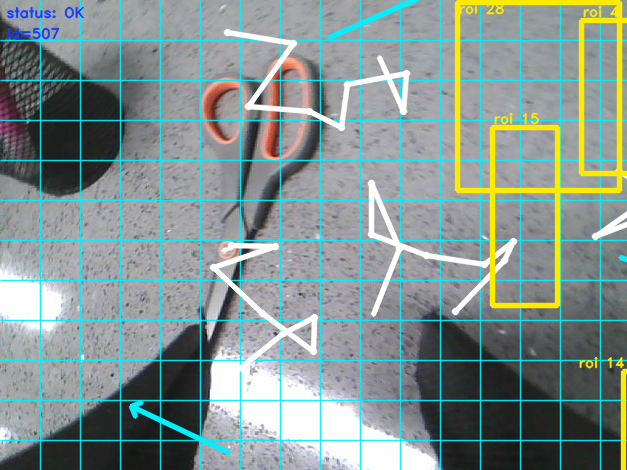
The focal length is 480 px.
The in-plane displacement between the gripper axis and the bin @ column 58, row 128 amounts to 0.16 m to the left and 0.02 m up.
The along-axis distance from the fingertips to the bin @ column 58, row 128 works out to 0.20 m.
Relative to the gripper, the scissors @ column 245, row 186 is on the left.
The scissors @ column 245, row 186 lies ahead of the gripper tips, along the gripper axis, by 0.17 m.
